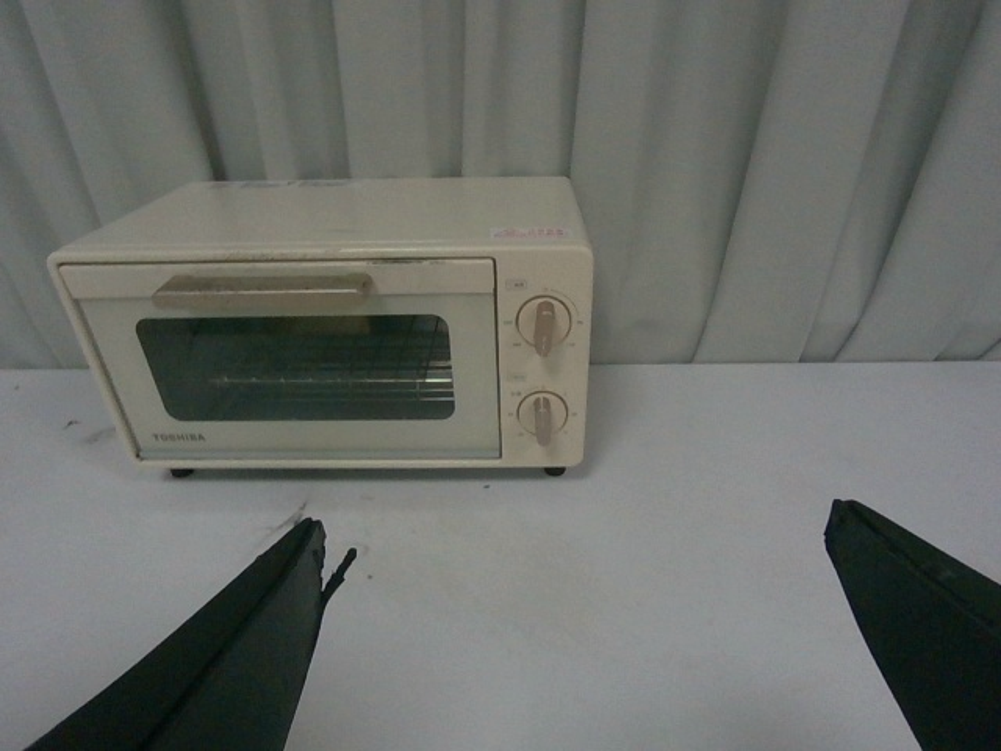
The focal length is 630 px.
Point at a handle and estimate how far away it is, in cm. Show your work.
Location: (204, 293)
Edge pixels: (153, 293), (368, 291)
Size in the image = sqrt((368 - 153)^2 + (293 - 291)^2) = 215 px
Real size ≈ 13.7 cm
Depth = focal length * real size / size in the image = 630 * 13.7 / 215 = 40.1 cm
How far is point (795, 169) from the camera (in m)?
0.541
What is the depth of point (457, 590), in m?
0.414
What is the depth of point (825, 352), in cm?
66.9
